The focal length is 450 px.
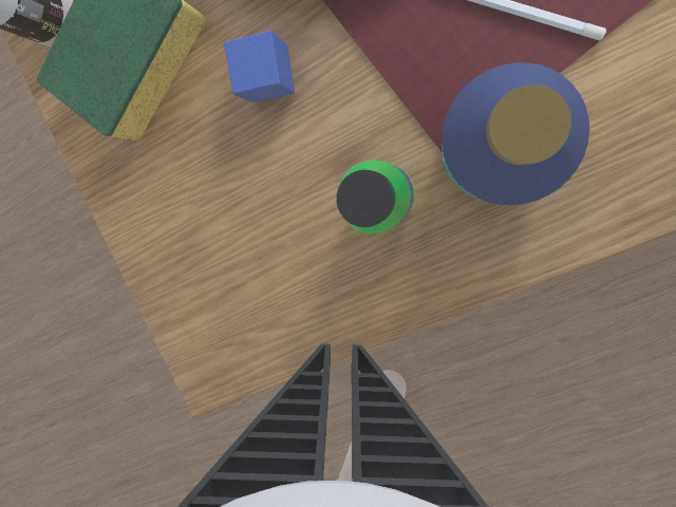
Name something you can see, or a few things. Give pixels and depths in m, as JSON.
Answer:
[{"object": "sponge", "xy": [119, 60], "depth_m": 0.319}, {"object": "bottle", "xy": [375, 196], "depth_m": 0.235}, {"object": "pencil", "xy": [546, 17], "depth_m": 0.283}, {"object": "cube", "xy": [259, 67], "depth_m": 0.302}]

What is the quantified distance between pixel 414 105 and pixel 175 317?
256 mm

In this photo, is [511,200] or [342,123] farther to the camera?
[342,123]

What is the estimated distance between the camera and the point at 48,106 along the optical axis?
0.382 metres

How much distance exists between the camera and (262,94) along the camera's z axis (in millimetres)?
322

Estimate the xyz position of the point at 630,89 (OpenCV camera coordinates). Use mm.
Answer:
(184, -104, 287)

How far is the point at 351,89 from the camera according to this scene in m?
0.325

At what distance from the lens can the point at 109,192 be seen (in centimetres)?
38.1

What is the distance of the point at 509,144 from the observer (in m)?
0.180

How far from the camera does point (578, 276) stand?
3.475ft

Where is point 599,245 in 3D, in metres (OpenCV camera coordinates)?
(0.175, -0.005, 0.304)

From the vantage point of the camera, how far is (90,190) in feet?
1.262

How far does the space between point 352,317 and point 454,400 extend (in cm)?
92.8

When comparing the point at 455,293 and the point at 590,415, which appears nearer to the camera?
the point at 455,293

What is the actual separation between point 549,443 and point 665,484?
271mm

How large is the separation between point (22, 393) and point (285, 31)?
1.641m

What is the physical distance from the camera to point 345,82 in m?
0.325

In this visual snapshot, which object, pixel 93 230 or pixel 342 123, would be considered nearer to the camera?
pixel 342 123
